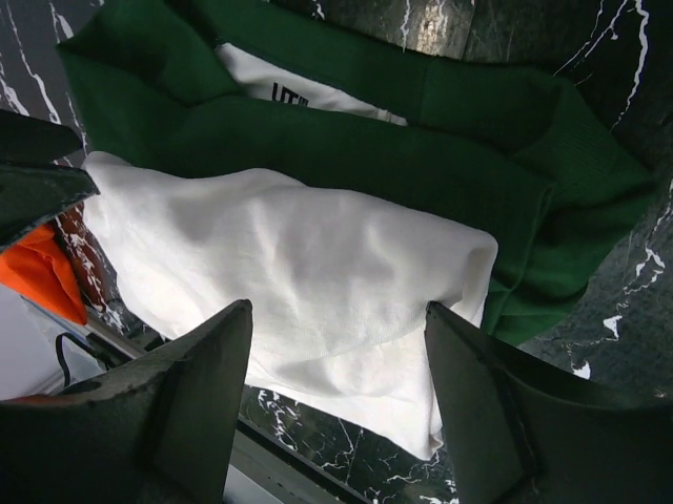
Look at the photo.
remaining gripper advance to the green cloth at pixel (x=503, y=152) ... 0.04 meters
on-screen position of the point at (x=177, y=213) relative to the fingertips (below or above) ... above
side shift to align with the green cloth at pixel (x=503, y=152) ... right by 0.06 meters
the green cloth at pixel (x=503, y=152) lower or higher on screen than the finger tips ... higher
